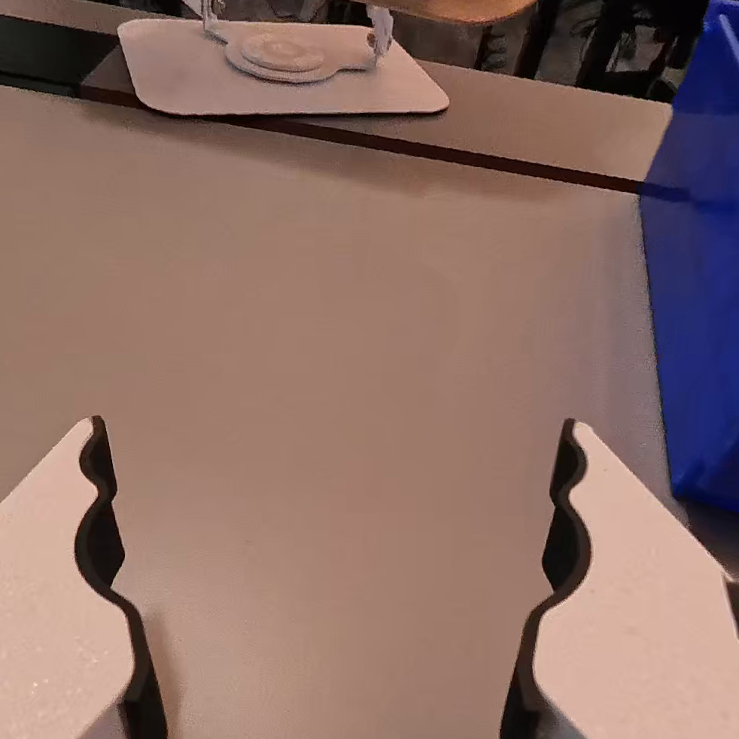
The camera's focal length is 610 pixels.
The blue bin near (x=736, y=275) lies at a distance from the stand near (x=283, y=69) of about 356 mm.
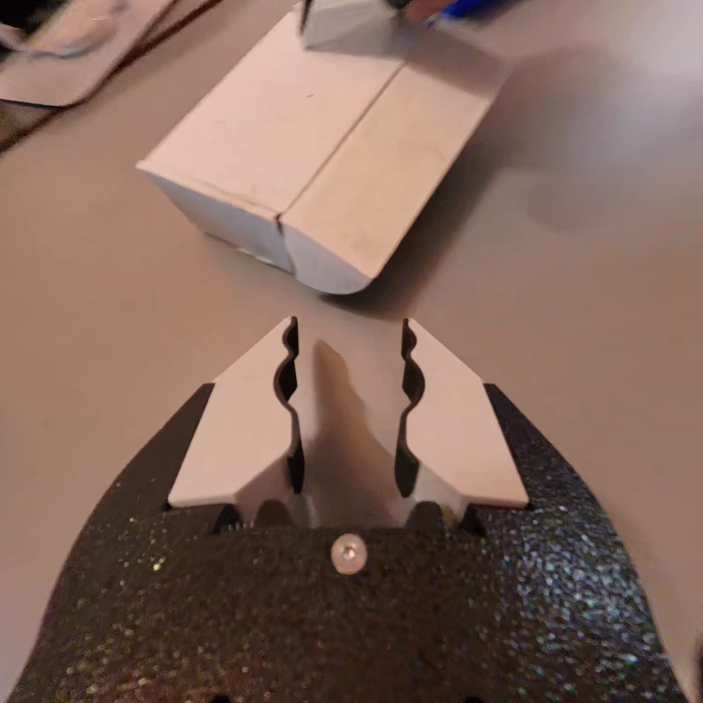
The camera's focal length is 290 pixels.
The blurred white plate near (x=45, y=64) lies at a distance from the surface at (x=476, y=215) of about 519 mm.
